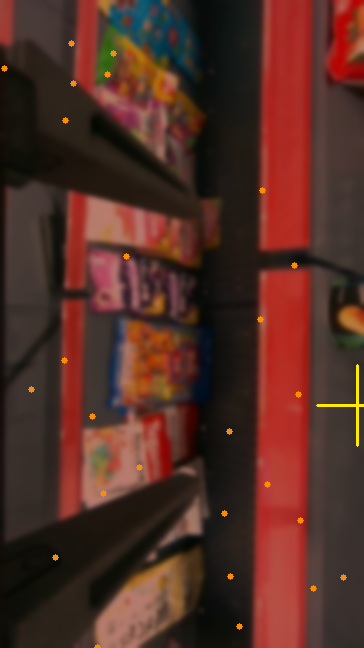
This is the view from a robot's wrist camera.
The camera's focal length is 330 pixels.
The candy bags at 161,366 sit 64.1 centimeters from the camera.
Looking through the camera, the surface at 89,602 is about 8.0 centimeters away.
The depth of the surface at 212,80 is 78.6 centimeters.
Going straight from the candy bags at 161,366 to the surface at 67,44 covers 104.5 centimeters.
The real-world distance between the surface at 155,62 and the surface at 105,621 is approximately 110.1 centimeters.
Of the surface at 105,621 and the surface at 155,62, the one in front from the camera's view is the surface at 105,621.
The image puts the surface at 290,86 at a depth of 29.3 centimeters.
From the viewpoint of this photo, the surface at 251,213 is 69.4 centimeters away.
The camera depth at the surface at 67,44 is 101.2 centimeters.
